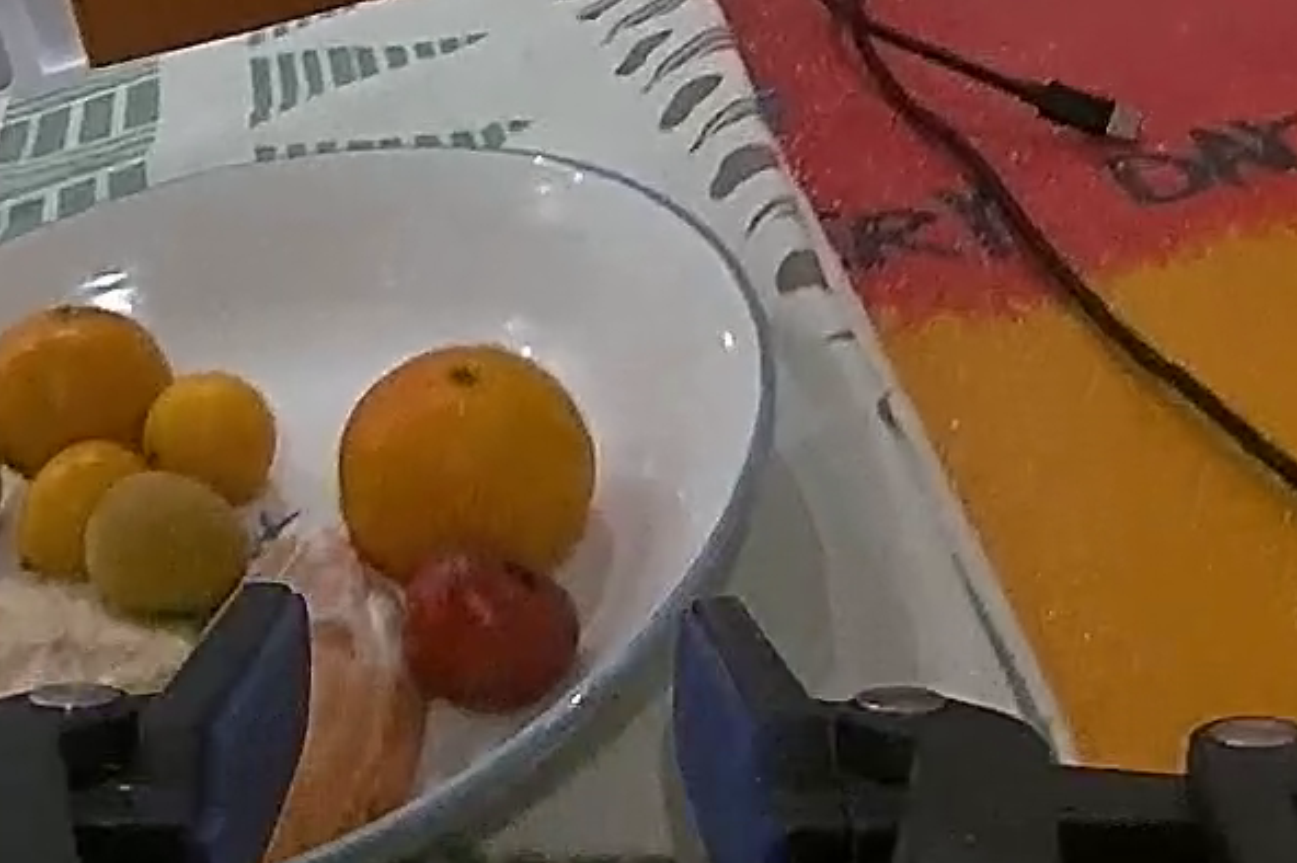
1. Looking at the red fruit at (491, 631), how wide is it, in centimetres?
2.4
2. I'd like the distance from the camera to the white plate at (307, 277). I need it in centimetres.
32.9
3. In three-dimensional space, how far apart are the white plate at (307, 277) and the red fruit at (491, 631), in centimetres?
12.2
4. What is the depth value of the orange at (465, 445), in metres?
0.245
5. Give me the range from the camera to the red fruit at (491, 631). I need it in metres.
0.222
